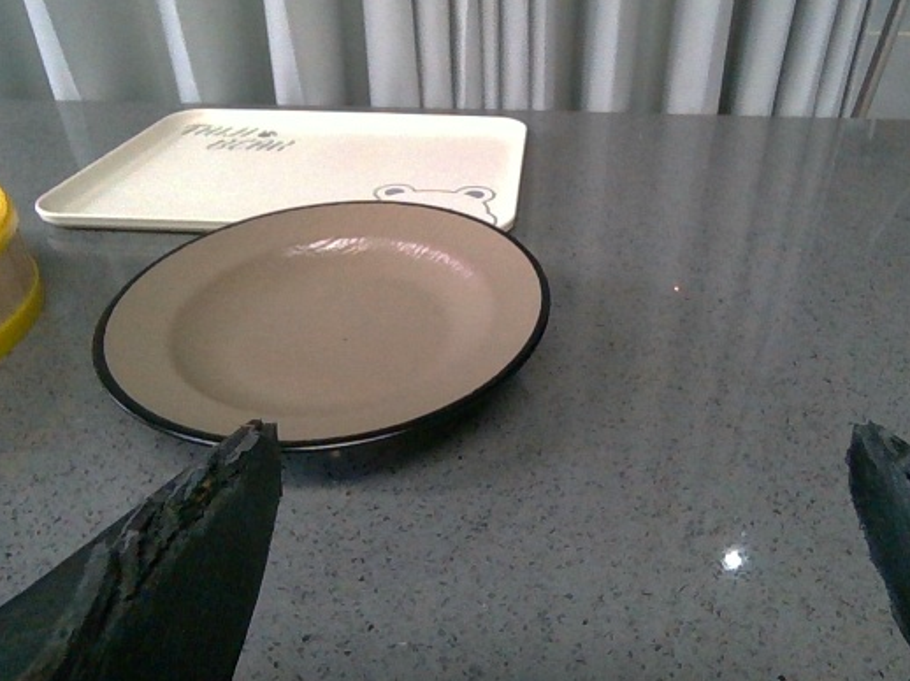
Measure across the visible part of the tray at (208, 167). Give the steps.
True size ≈ 37.4 cm
Edges: (83, 170), (520, 170)
Size in pixels = 520 − 83 = 437 px
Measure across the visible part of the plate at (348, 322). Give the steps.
True size ≈ 21.5 cm
Edges: (96, 372), (544, 282)
Size in pixels = √((544 − 96)² + (372 − 282)²) = 457 px
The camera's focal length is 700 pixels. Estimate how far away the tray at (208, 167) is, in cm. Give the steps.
Distance from the camera = focal length × true size ÷ size in pixels = 700 × 37.4 ÷ 437 = 59.9 cm
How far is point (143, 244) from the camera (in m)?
0.51
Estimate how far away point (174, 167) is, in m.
0.63
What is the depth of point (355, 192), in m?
0.59
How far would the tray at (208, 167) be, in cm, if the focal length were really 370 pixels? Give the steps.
Distance from the camera = focal length × true size ÷ size in pixels = 370 × 37.4 ÷ 437 = 31.7 cm
